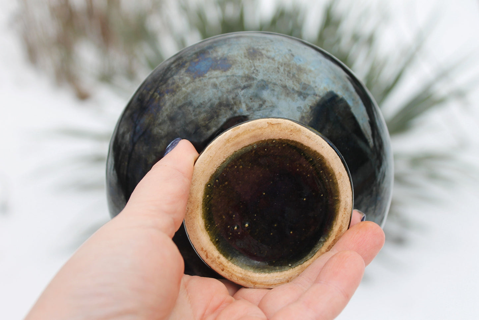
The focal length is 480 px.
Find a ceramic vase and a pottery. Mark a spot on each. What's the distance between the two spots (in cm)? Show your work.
Ceramic vase: pixel (258, 101), depth ≈ 22.0 cm
Pottery: pixel (244, 97), depth ≈ 22.1 cm
Offset across the image ≈ 0.6 cm
Depth offset = 22.1 - 22.0 = 0.1 cm
Straight-line distance = sqrt(offset across the image^2 + depth offset^2) = sqrt(0.6^2 + 0.1^2) = 0.6 cm
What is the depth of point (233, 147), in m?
0.212
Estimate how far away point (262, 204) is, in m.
0.217
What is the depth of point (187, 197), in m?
0.214
